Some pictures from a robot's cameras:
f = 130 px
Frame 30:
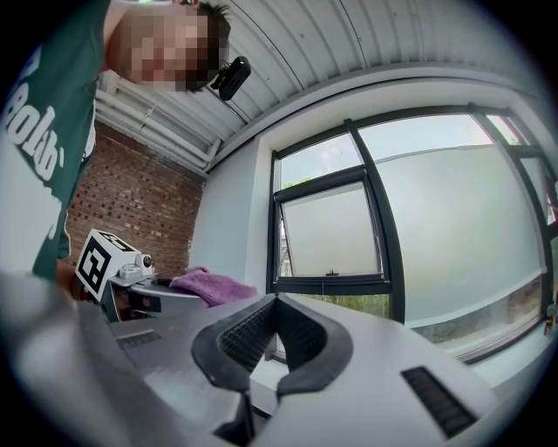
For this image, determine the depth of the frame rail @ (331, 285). 0.766 meters
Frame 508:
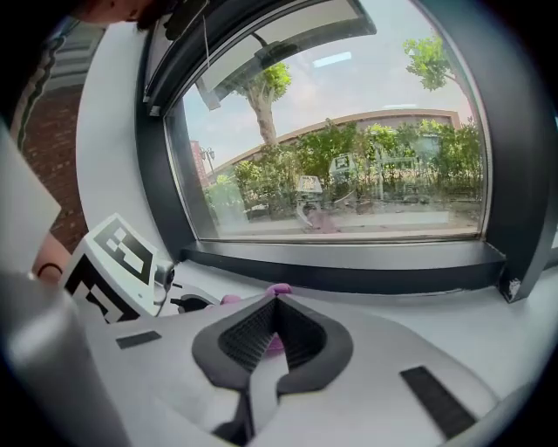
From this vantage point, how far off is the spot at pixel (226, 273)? 0.321 meters
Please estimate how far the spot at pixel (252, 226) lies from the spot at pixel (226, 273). 0.145 meters
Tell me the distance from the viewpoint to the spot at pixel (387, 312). 0.132 meters
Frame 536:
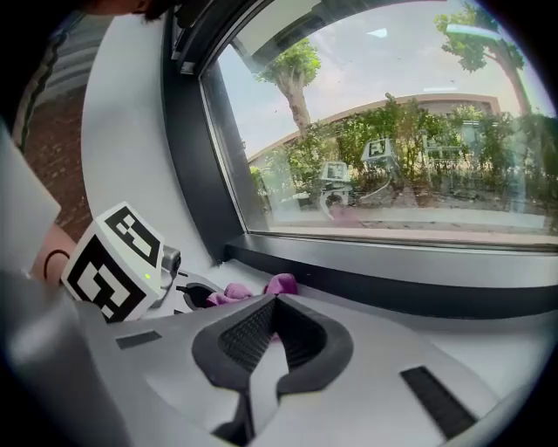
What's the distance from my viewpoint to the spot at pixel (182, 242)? 0.318 meters
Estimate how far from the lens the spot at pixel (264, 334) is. 0.085 meters
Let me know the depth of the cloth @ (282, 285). 0.187 meters
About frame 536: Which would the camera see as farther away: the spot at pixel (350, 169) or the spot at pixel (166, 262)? the spot at pixel (350, 169)
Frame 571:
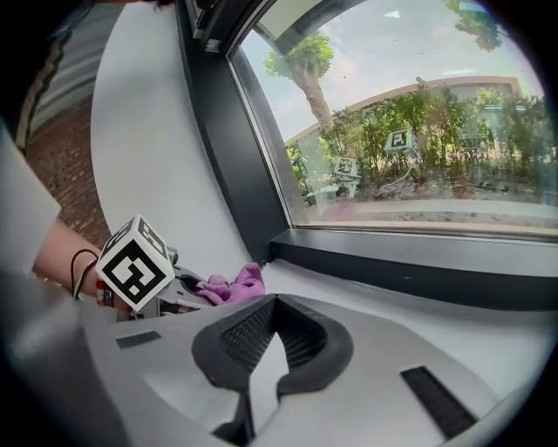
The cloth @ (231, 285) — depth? 0.206 meters
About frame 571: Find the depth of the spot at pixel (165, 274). 0.105 meters
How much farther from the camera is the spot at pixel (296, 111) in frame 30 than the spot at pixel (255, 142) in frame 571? 0.722 meters
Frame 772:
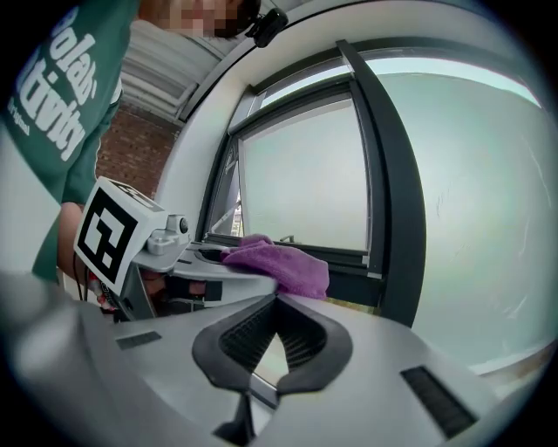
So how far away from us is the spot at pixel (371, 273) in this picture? 0.244 meters
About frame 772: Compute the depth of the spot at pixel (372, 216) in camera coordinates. 0.267 meters
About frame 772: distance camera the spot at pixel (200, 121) 0.602 meters
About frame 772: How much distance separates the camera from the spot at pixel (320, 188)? 0.553 meters
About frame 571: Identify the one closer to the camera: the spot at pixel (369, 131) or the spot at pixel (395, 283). the spot at pixel (395, 283)
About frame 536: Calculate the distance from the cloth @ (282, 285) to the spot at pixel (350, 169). 0.211 meters
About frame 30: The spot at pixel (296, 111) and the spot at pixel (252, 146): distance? 0.557 meters
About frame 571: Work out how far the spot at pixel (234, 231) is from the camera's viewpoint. 0.308 meters
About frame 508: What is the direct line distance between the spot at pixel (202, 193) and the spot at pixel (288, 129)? 0.365 meters
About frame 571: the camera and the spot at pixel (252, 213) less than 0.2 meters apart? no
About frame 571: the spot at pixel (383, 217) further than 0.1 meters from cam yes
